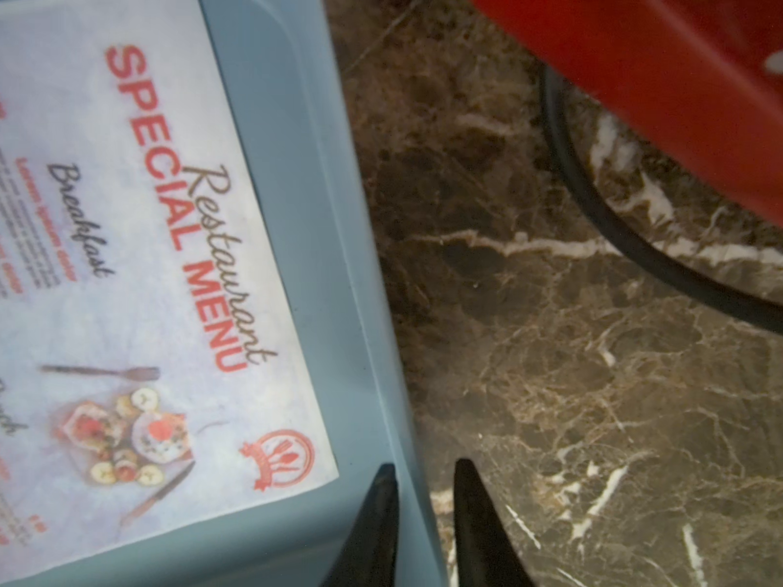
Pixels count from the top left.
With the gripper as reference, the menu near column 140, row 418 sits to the left.
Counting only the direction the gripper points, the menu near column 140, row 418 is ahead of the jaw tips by 10 millimetres.
